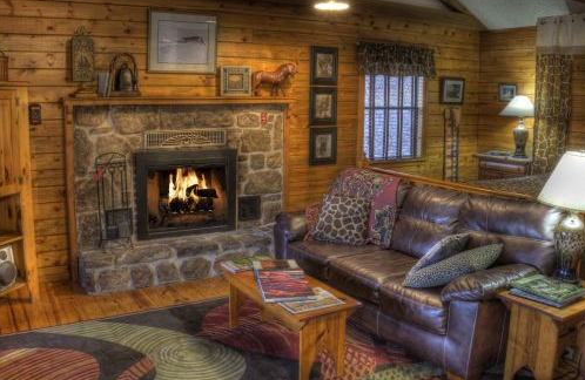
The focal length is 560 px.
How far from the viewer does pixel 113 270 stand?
4.53 metres

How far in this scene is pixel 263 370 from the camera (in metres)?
3.28

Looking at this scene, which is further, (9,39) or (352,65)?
(352,65)

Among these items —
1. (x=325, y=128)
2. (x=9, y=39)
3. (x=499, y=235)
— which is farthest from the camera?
(x=325, y=128)

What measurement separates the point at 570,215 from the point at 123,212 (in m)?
3.45

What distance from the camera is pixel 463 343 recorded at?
2981mm

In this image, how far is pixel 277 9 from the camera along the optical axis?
5.47 m

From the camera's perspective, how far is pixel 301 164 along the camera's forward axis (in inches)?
233

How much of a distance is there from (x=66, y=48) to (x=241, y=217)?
2147 millimetres

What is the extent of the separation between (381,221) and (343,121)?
7.27 ft

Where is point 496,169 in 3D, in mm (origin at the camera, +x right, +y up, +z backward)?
(2518, 258, -6918)

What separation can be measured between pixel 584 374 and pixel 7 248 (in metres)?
3.90

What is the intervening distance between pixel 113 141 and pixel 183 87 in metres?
0.80

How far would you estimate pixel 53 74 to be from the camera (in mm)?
4474

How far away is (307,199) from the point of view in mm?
6016

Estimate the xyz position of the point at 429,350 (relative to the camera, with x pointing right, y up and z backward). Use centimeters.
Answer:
(76, -89, -316)

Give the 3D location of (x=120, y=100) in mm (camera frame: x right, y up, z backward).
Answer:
(-1406, 737, -4583)

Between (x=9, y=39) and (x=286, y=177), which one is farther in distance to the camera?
(x=286, y=177)

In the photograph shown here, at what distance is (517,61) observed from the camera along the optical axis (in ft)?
22.6

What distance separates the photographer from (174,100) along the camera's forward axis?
478 centimetres

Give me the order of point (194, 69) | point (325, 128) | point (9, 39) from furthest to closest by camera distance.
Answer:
1. point (325, 128)
2. point (194, 69)
3. point (9, 39)

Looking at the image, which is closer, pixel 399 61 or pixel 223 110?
pixel 223 110

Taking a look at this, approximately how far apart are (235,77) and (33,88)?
173 cm
